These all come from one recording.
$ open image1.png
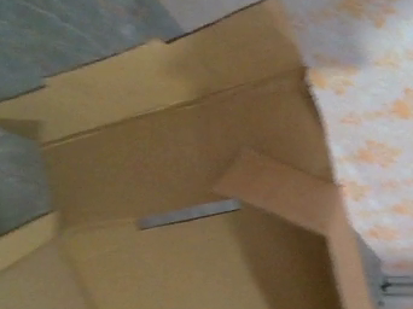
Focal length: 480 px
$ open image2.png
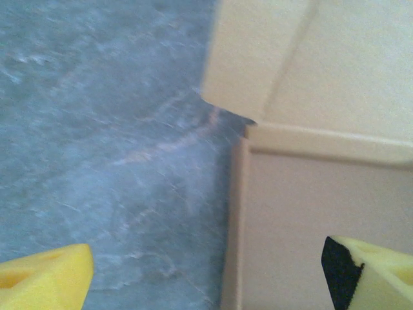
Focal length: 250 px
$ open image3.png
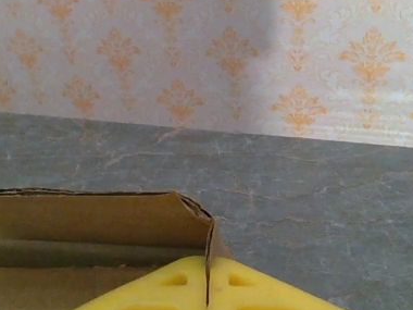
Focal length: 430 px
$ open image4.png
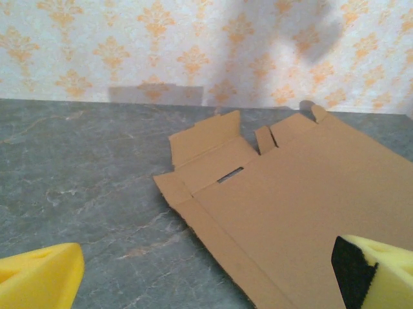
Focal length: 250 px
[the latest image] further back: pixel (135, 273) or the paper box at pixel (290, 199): paper box at pixel (290, 199)
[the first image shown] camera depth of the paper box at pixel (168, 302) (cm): 27
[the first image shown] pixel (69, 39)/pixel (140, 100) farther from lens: pixel (69, 39)
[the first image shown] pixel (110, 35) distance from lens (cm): 37
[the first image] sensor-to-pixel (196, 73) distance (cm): 22
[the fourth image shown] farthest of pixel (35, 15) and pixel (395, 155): pixel (395, 155)
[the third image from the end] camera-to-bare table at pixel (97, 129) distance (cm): 22
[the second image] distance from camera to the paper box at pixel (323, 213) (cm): 24
